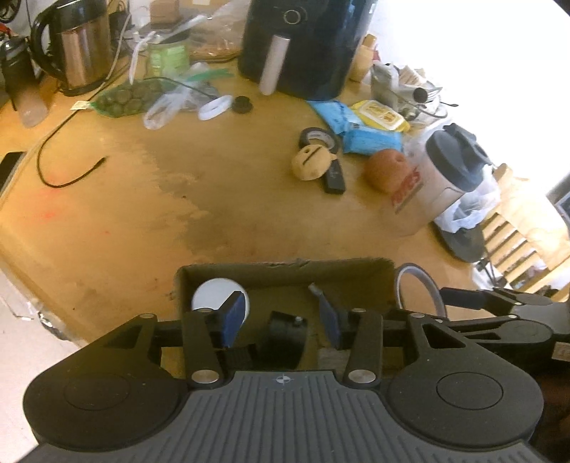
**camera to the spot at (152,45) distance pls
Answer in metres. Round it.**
0.40 metres

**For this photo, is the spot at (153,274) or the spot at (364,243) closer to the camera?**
The spot at (153,274)

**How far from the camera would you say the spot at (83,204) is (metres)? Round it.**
0.31 metres

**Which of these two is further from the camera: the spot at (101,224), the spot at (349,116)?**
The spot at (349,116)

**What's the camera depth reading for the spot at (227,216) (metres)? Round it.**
0.36 metres

